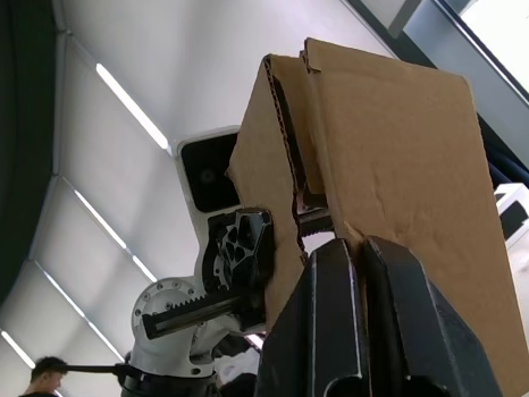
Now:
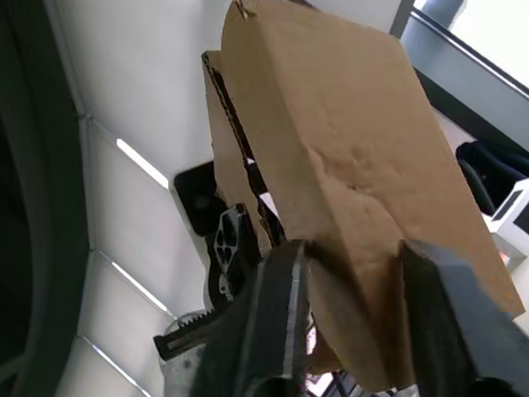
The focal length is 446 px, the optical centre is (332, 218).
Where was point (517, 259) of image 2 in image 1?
hidden
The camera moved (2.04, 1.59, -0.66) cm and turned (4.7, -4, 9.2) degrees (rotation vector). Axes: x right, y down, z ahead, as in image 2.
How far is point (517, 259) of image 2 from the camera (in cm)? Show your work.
Same point in image 1: hidden, so can't triangulate
Depth by eye ~ 72.7 cm
